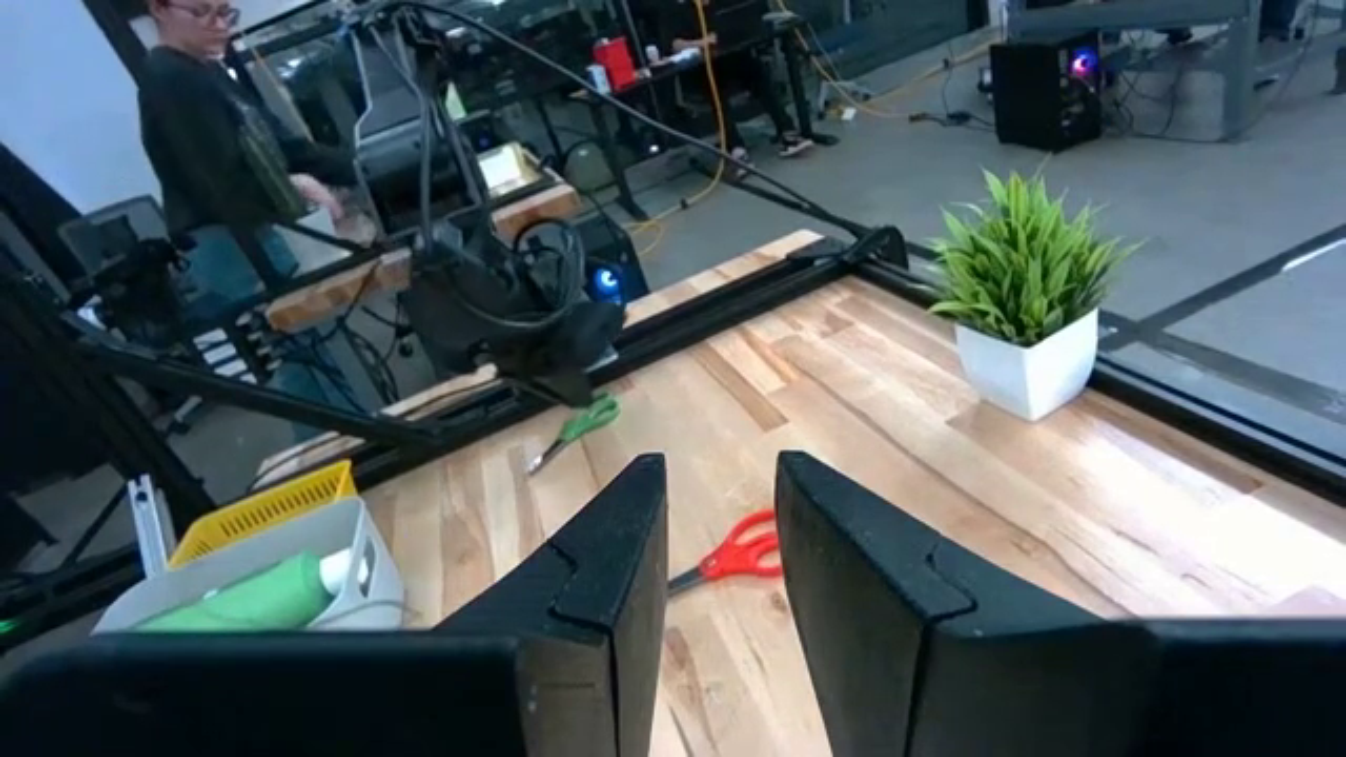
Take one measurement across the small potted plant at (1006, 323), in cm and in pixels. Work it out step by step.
True size ≈ 15.0 cm
Edge pixels: (982, 395), (1050, 198)
Size in pixels = √((1050 − 982)² + (395 − 198)²) = 208 px
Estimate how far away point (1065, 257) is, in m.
0.44
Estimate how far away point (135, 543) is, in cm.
69.1
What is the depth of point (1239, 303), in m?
2.15
